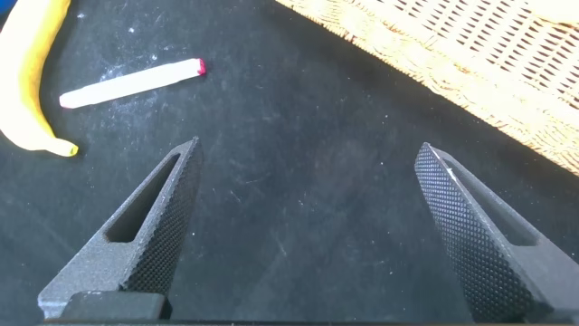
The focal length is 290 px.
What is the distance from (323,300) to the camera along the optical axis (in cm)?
25.2

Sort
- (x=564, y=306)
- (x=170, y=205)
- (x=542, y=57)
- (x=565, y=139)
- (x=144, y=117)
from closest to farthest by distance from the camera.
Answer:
(x=564, y=306), (x=170, y=205), (x=565, y=139), (x=542, y=57), (x=144, y=117)

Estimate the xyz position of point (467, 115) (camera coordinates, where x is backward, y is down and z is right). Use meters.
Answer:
(-0.237, -0.041, 0.146)

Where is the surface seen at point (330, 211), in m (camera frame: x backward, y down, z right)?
(-0.254, 0.039, 0.037)

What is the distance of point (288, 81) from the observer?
265mm

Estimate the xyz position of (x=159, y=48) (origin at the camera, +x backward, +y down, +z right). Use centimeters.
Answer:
(-28.8, -11.6, -12.6)

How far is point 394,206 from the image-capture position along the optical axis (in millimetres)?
245

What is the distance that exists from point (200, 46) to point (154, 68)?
0.163 ft

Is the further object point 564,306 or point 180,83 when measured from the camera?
point 180,83

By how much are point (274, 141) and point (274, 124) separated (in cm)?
1.6

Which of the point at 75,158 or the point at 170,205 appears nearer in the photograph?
the point at 170,205

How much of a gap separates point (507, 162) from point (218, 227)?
0.817 ft

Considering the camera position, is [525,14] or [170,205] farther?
[525,14]

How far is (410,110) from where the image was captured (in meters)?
0.25

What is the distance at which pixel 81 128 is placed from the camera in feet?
0.98

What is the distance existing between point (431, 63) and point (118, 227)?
0.694ft

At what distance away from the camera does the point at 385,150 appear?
0.813 feet

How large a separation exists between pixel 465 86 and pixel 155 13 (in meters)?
0.29

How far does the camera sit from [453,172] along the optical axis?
10.5 cm

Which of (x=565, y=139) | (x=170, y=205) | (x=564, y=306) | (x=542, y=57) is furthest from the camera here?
(x=542, y=57)

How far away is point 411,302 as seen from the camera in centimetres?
24.0

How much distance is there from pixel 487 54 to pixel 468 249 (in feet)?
0.69

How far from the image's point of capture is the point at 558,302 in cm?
6.3
